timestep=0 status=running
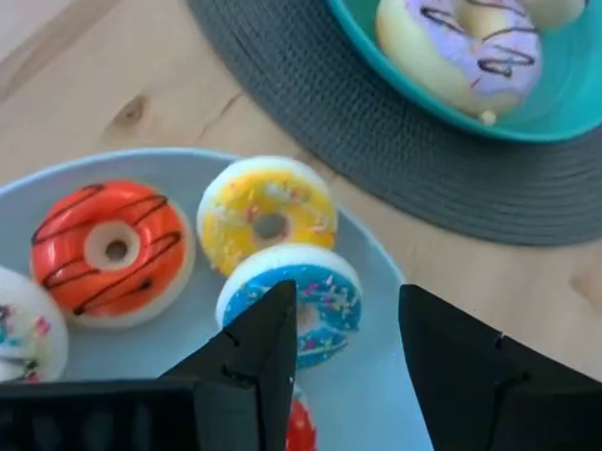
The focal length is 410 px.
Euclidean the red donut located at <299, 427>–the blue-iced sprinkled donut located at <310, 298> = 4 centimeters
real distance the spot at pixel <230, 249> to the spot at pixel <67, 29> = 12 centimeters
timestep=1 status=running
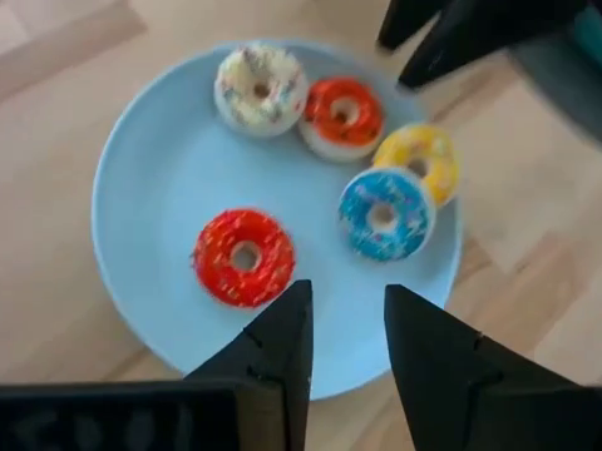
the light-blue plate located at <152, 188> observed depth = 21 centimeters
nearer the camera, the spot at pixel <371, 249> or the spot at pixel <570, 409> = the spot at pixel <570, 409>
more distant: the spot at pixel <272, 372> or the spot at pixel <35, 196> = the spot at pixel <35, 196>
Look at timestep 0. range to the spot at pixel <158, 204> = 14 centimeters
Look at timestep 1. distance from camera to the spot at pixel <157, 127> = 21 centimeters
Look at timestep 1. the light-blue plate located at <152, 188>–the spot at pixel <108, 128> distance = 4 centimeters
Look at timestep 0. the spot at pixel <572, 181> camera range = 22 centimeters
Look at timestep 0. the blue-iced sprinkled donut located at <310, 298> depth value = 13 centimeters
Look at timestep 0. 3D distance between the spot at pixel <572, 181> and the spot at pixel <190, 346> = 21 centimeters
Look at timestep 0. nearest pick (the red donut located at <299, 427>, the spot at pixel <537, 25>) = the red donut located at <299, 427>
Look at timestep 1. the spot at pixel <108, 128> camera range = 21 centimeters
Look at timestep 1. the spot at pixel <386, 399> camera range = 21 centimeters
